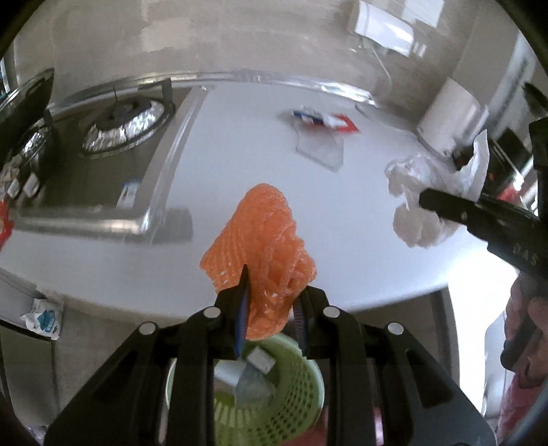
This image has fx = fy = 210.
Input: Tell me the distance from the viewpoint to the white counter at (239, 144).
Output: Maybe 12.9in.
Input: Tell me the distance from the viewpoint to the white bag at (414, 199).
Output: Maybe 5.2in.
Input: Tell me the distance from the viewpoint to pixel (311, 296).
Output: Maybe 3.3in.
Input: Tell me the distance from the viewpoint to the gas stove at (116, 126).
Output: Maybe 10.7in.
Input: Tell me the distance from the viewpoint to pixel (354, 395).
Output: Maybe 1.5in.
Input: Tell me the distance from the viewpoint to pixel (372, 207).
Output: Maybe 11.8in.
